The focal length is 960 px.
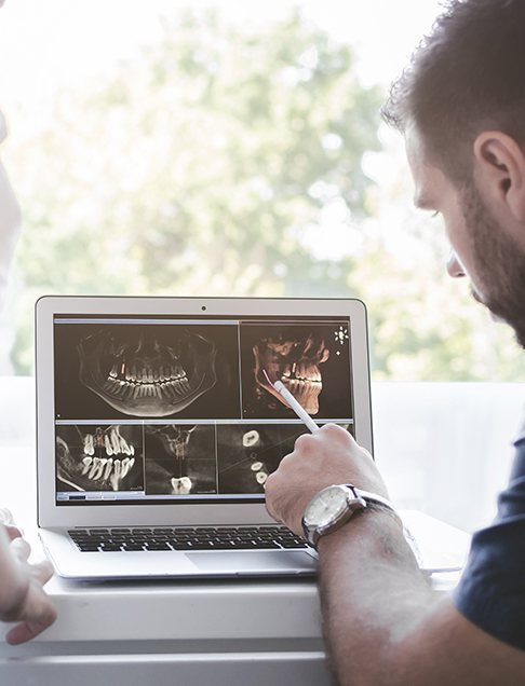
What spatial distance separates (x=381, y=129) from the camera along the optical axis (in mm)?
6379

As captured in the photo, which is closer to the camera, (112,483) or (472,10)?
(472,10)

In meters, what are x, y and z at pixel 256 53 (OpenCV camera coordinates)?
(-0.04, -1.97, 6.55)

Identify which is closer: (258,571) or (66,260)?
(258,571)

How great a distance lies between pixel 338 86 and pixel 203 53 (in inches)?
37.4

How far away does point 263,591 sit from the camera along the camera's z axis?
849mm

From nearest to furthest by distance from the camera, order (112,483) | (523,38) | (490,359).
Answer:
(523,38) → (112,483) → (490,359)

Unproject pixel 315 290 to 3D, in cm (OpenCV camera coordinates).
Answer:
(36, -35, 643)

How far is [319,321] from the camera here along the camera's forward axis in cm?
125

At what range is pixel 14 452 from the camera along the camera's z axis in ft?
4.59

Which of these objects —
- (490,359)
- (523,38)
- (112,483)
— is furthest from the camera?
(490,359)

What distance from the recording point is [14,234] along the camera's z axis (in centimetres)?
130

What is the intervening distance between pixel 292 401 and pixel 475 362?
5171 millimetres

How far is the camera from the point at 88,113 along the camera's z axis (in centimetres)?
628

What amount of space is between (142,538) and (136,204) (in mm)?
5476

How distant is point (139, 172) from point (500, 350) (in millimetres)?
2582

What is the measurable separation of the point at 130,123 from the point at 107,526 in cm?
556

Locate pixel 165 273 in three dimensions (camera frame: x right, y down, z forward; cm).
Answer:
(-65, -47, 646)

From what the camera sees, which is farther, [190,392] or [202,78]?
[202,78]

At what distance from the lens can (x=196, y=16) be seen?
6613 millimetres

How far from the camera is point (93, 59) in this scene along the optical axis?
6191 mm

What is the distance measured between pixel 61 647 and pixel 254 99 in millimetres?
6008

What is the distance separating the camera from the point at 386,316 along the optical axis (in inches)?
245
